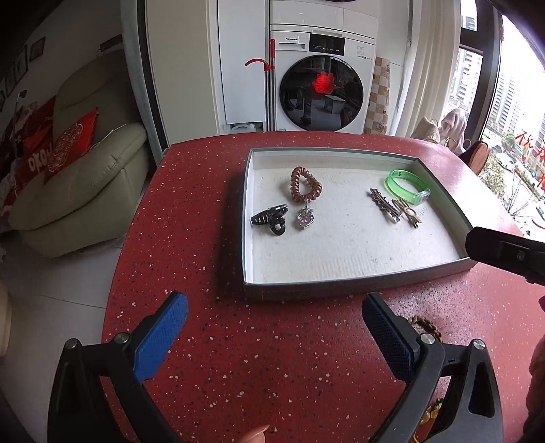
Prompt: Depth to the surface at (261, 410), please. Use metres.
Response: 0.117m

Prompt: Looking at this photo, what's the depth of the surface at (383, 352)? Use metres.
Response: 0.077m

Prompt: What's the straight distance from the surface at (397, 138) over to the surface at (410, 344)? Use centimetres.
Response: 53.1cm

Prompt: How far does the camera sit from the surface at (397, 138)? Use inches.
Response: 16.9in

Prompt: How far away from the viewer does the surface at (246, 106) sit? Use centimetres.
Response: 103.7cm

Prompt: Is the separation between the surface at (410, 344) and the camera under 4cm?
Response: no

